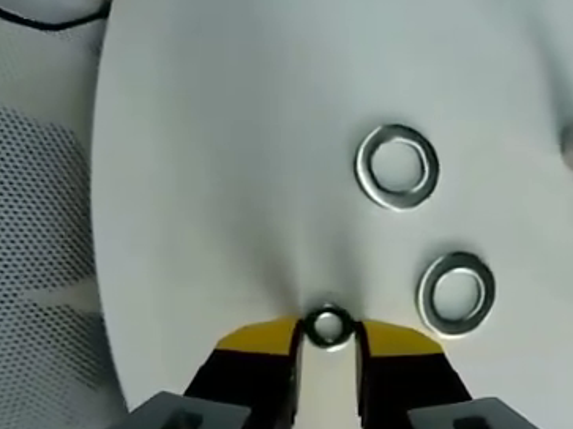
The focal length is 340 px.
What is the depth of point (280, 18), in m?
0.149
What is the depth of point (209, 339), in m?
0.119
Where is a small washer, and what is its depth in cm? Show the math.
Location: (393, 201)
Endpoints: (366, 136), (426, 197)
Size in the image = sqrt((426 - 366)^2 + (197 - 136)^2) = 86 px
True size: about 3.4 cm
Distance = focal length * true size / size in the image = 340 * 3.4 / 86 = 13.4 cm
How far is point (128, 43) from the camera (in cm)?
14.9
